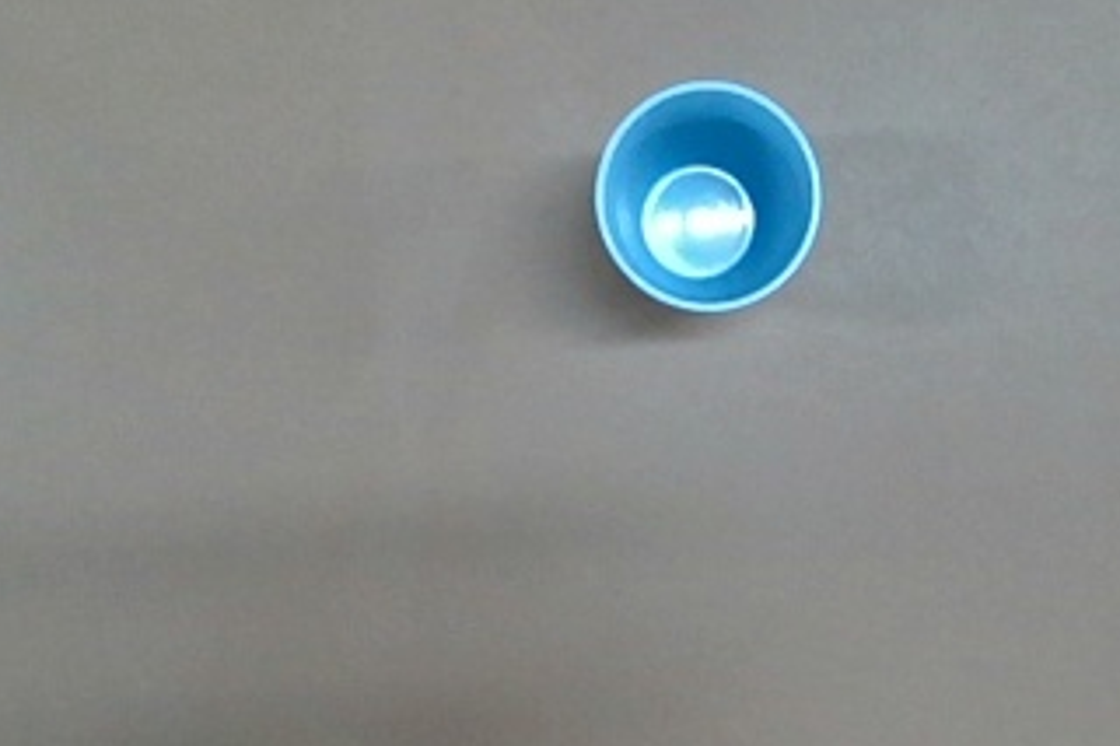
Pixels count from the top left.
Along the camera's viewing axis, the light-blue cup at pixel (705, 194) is 55.7 centimeters out.
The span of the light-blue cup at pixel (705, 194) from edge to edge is 8.5 centimeters.
